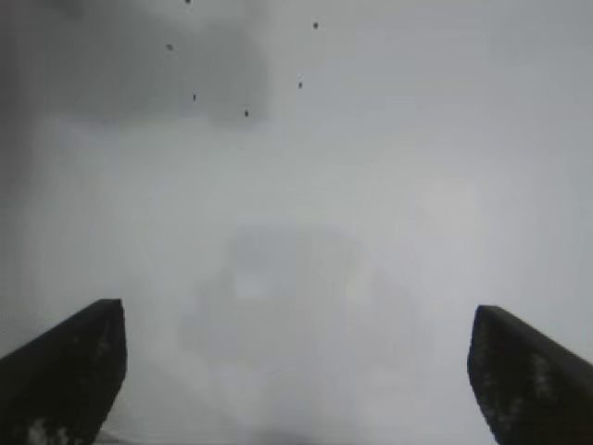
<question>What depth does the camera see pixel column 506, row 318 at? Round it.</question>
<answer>11 centimetres</answer>
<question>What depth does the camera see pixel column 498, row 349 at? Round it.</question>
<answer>11 centimetres</answer>
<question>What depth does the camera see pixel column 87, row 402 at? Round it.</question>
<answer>10 centimetres</answer>
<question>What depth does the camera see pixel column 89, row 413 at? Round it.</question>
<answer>10 centimetres</answer>
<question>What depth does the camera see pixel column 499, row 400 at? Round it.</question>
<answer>11 centimetres</answer>
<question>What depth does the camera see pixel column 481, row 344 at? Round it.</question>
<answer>12 centimetres</answer>
